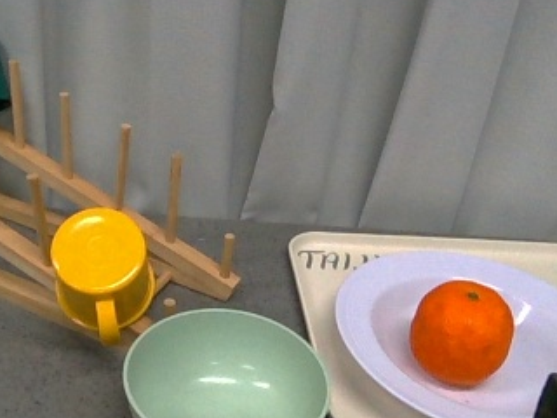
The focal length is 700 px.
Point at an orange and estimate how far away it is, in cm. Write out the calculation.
Location: (462, 330)
Endpoints: (442, 382), (481, 285)
Apparent size = √((481 - 442)² + (382 - 285)²) = 105 px
Real size ≈ 7.9 cm
Depth = focal length · real size / apparent size = 700 · 7.9 / 105 = 52.7 cm
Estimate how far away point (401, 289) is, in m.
0.614
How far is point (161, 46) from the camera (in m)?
0.636
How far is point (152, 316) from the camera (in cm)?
59.7
